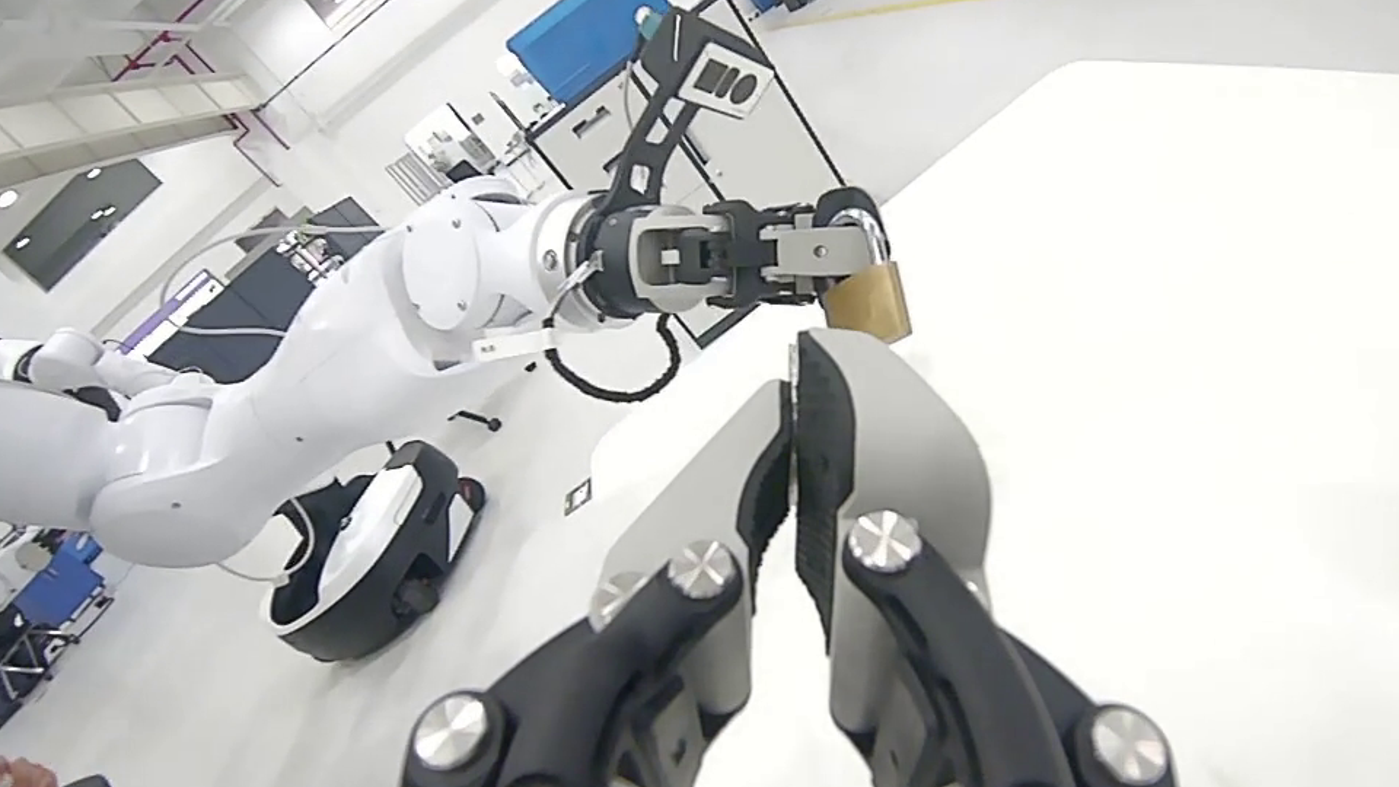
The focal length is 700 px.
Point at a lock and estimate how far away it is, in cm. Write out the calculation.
Position in the image: (870, 299)
Edge pixels: (827, 316), (906, 300)
Size in the image = √((906 - 827)² + (316 - 300)²) = 81 px
Physical size ≈ 3.6 cm
Depth = focal length · physical size / size in the image = 700 · 3.6 / 81 = 31.1 cm
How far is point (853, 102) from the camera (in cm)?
350.9
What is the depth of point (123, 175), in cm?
528.3
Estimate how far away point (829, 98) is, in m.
3.756
